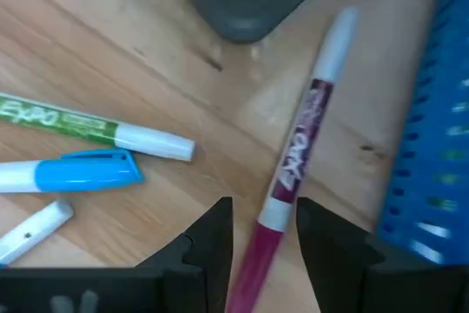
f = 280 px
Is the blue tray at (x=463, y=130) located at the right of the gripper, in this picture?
Yep
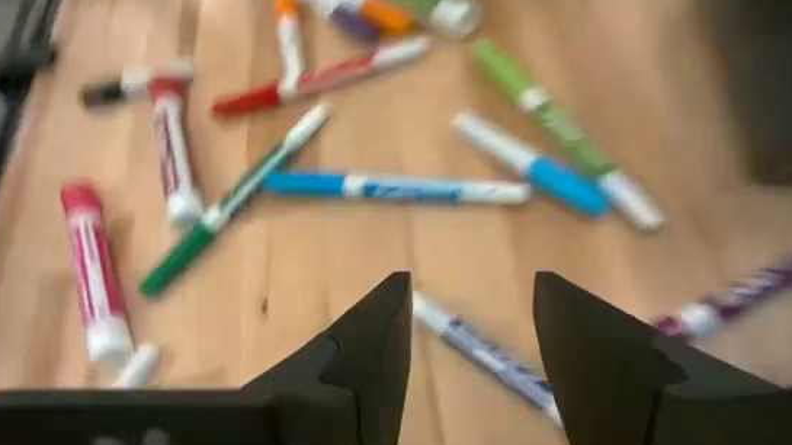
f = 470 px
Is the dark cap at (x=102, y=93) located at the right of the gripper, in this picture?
Nope
